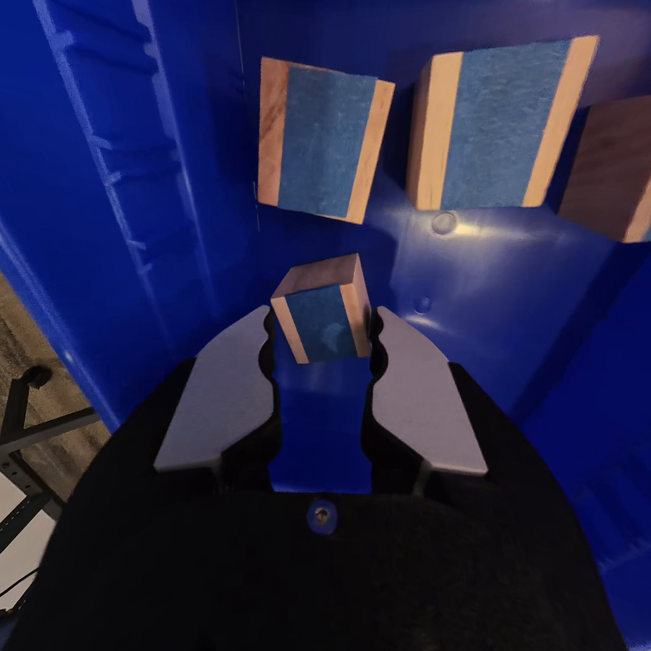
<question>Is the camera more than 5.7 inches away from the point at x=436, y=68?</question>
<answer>No</answer>
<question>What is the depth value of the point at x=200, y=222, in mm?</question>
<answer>98 millimeters</answer>
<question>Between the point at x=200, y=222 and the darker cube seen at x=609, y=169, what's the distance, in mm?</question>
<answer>142 millimeters</answer>
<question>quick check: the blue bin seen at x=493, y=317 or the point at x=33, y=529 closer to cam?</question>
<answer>The blue bin seen at x=493, y=317</answer>
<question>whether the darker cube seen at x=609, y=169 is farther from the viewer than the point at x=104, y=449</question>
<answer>Yes</answer>
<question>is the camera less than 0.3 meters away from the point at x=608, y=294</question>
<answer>Yes</answer>
